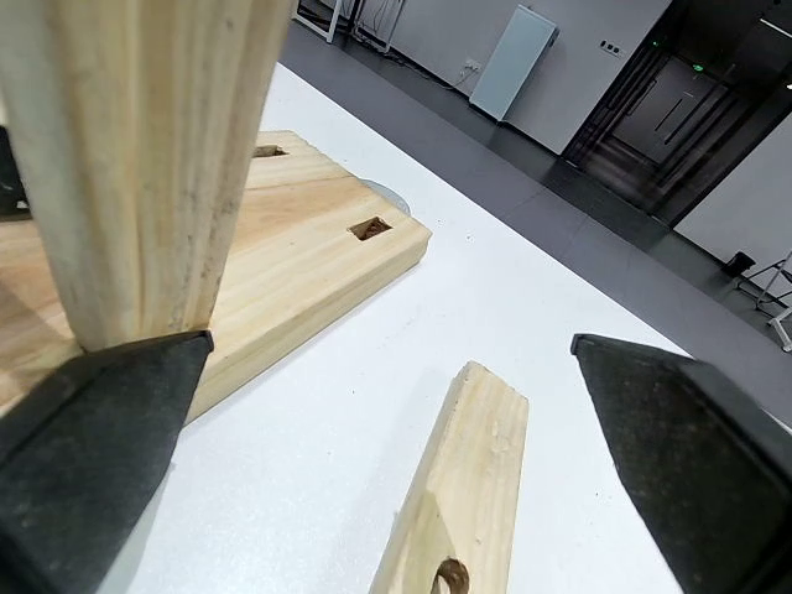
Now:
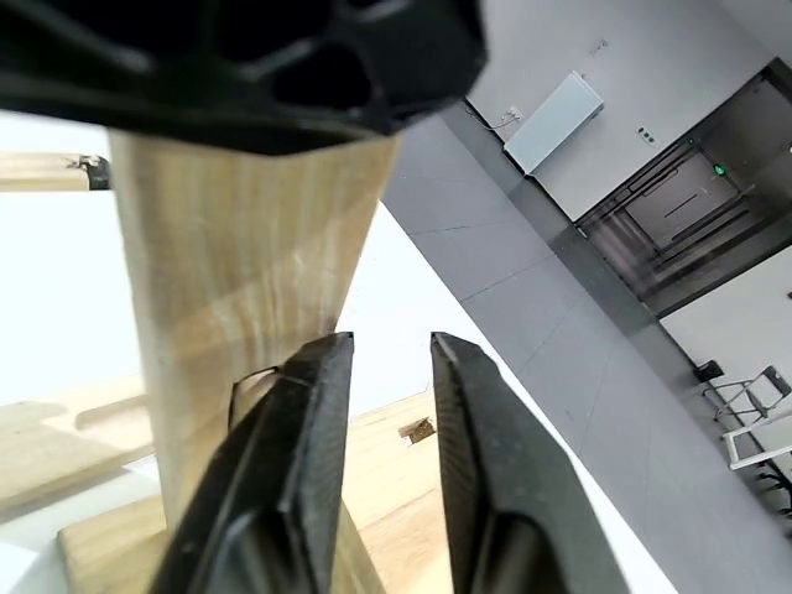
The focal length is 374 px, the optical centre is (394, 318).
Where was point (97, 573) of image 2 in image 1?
out of view
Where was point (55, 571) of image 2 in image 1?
out of view
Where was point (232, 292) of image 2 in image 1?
moved
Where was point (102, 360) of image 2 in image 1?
out of view
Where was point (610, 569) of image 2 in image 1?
on the gripper
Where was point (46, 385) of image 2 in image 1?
out of view
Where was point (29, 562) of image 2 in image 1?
out of view
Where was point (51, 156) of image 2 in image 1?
out of view
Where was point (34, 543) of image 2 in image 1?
out of view
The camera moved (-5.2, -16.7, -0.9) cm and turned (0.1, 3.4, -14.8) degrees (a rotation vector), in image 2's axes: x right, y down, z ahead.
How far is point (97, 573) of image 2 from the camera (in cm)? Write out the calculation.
Same point in image 1: out of view, so can't triangulate
Depth ≈ 13.1 cm
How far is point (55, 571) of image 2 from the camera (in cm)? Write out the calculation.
Same point in image 1: out of view, so can't triangulate
Depth ≈ 12.5 cm
